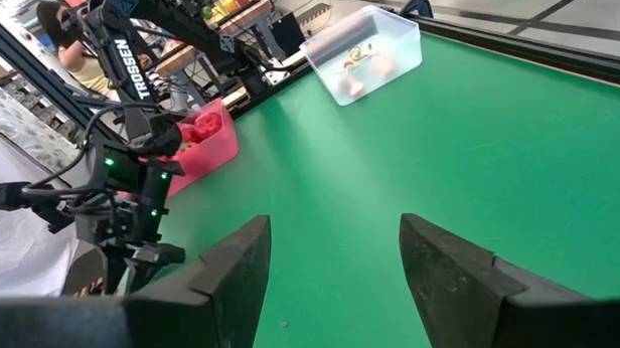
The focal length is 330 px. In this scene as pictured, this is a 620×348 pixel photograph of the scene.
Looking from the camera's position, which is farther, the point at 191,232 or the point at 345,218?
the point at 191,232

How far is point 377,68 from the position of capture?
1.925 ft

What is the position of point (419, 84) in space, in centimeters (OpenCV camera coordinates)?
(18.4, -15.0, 55.6)

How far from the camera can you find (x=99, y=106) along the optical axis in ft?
2.496

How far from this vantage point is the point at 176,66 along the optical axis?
2.080 meters

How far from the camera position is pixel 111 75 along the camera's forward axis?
50.0 cm

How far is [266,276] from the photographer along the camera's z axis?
0.322ft

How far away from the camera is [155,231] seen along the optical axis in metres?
0.499

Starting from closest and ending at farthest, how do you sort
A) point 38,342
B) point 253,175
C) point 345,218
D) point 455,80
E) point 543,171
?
point 38,342
point 543,171
point 345,218
point 455,80
point 253,175

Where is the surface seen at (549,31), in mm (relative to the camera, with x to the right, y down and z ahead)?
(1520, -906, 2095)

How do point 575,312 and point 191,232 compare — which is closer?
point 575,312

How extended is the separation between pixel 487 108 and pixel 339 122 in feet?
0.771

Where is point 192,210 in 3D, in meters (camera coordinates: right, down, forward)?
(-0.217, 0.068, 0.603)

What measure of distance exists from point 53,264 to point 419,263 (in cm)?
334.7

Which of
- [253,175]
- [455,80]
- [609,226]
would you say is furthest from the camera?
[253,175]

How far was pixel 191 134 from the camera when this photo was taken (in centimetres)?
72.3

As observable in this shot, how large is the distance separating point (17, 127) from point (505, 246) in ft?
12.608

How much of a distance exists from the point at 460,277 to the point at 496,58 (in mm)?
547

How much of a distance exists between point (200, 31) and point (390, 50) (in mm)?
368

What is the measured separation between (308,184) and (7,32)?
705 millimetres

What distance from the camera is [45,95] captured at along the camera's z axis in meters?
0.719

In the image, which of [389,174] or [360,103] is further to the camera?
[360,103]

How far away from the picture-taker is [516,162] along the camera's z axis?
14.27 inches
